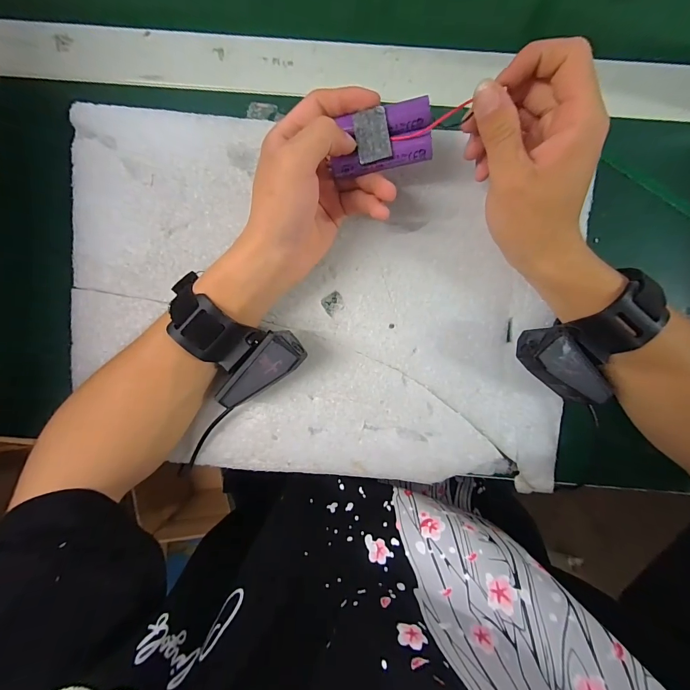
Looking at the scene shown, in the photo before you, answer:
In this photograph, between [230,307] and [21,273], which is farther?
[21,273]

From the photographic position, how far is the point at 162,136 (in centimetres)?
25.7

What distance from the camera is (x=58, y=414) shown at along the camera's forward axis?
0.230m

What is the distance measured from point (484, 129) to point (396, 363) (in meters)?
0.168

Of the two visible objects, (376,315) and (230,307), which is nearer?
(230,307)

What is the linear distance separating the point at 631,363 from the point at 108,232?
0.401 meters

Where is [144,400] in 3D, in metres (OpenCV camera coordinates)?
(-0.137, 0.038, 0.230)

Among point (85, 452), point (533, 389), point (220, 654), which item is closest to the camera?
point (220, 654)

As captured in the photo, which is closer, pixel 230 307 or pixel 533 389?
pixel 230 307

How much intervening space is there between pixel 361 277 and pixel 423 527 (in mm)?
197

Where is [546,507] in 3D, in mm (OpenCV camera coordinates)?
(478, 387, 798)

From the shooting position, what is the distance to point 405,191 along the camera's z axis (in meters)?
0.261

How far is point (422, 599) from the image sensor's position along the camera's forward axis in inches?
8.64

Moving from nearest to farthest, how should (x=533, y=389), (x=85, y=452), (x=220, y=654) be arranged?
(x=220, y=654)
(x=85, y=452)
(x=533, y=389)

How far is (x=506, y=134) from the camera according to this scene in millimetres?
191

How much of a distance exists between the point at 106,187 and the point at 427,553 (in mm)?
366

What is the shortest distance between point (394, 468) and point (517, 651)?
0.128m

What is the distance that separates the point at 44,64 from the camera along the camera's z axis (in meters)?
0.266

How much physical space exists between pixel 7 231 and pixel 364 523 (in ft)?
1.248

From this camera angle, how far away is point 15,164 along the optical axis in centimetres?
27.1

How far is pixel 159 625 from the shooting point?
7.53 inches

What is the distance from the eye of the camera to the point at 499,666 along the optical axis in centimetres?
17.9

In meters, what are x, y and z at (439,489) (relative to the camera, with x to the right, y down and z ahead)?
(0.096, 0.147, 0.341)
